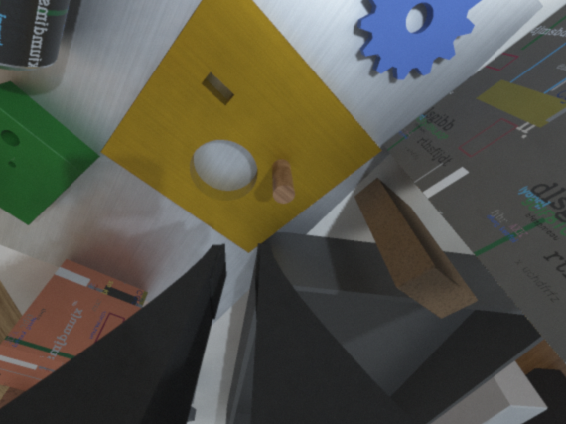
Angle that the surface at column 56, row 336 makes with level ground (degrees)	90
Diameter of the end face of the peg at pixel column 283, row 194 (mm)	13
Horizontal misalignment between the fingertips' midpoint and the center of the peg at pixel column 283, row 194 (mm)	23
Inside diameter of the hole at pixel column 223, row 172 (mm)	47
